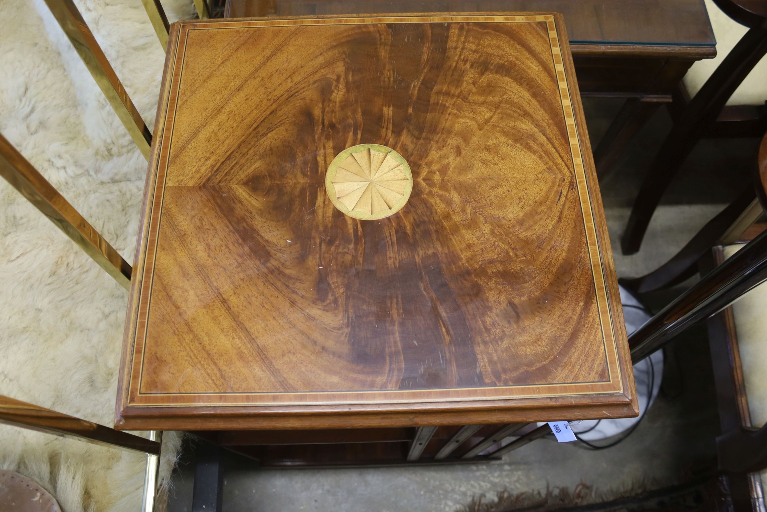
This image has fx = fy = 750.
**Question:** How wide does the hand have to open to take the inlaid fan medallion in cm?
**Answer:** approximately 8.9 cm

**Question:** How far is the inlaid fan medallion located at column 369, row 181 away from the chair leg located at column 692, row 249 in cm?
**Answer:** approximately 52.2 cm

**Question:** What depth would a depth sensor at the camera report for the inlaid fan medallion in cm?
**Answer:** approximately 77.0 cm

